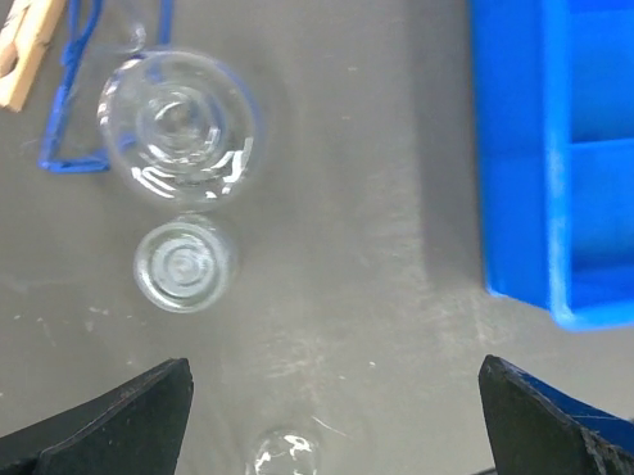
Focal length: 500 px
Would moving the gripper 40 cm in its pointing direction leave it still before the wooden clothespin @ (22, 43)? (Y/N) N
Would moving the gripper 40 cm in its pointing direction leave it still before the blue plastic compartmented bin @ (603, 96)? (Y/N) N
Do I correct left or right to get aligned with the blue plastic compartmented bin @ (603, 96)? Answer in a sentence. To reach the blue plastic compartmented bin @ (603, 96), the hand has to go right.
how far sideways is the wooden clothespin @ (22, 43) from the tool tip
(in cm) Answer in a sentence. Relative to the jaws, the side-to-side position of the wooden clothespin @ (22, 43) is 16.0 cm to the left.
